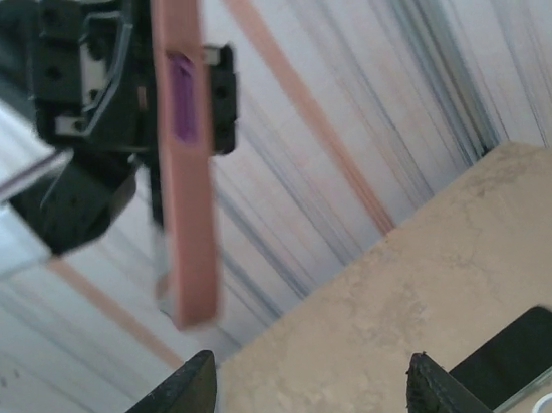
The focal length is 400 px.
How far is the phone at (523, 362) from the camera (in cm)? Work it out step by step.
Physical size ≈ 7.0 cm
Edge pixels: (499, 331), (539, 382)
Apparent size = √((539 - 499)² + (382 - 331)²) = 65 px
Depth = focal length × physical size / apparent size = 400 × 7.0 / 65 = 43.1 cm
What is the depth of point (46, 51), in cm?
18.6
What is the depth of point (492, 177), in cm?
69.9
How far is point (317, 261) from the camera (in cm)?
82.4
